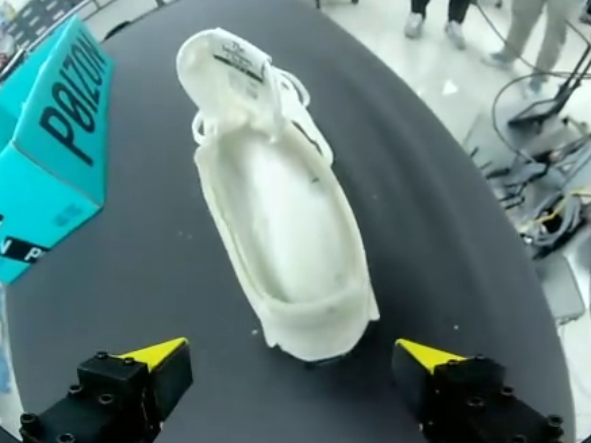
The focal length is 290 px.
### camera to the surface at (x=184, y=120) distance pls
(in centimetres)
~33.0 cm

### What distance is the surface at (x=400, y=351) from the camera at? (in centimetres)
~9.9 cm

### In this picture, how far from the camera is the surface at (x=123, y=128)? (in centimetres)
~35.0 cm

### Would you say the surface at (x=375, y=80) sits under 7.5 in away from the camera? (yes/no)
No

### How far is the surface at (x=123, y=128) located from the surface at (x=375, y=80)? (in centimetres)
~35.3 cm

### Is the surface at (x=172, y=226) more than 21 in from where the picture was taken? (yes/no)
No

